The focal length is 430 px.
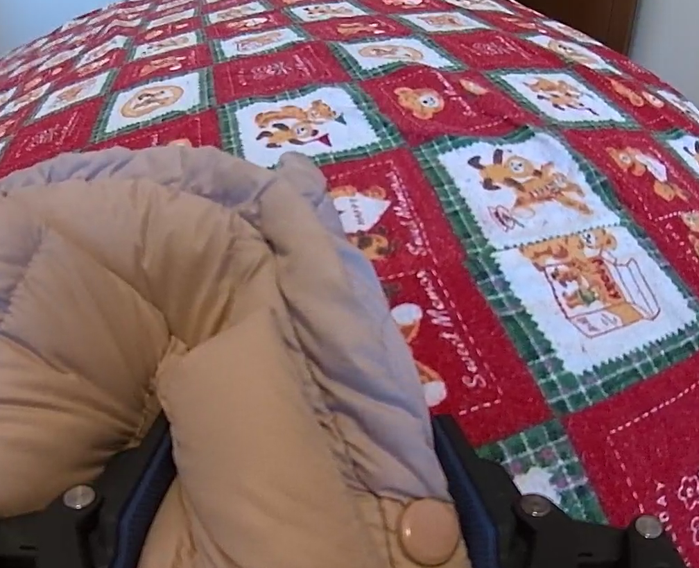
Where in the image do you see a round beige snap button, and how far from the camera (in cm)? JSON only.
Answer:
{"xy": [431, 532], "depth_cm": 6.8}

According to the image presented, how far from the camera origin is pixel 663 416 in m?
0.11

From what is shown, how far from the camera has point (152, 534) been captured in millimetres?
65

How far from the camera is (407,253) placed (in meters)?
0.17

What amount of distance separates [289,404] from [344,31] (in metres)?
0.39

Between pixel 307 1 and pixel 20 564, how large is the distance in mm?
601

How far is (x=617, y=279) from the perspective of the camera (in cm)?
14.8

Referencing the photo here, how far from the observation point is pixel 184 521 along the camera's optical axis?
7.0 centimetres

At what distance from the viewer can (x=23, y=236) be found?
9.4cm

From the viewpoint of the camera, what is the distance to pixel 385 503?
2.85 inches

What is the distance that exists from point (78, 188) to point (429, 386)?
0.13 metres

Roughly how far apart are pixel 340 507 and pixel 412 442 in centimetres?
2.1

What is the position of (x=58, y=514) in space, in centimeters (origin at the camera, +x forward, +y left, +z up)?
(5.6, 5.2, -4.2)

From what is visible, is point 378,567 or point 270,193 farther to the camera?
point 270,193

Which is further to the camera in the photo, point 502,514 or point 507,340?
point 507,340

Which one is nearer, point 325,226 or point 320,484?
point 320,484

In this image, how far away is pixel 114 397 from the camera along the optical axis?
3.48 inches

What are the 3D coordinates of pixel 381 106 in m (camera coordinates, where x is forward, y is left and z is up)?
(0.245, -0.021, 0.109)
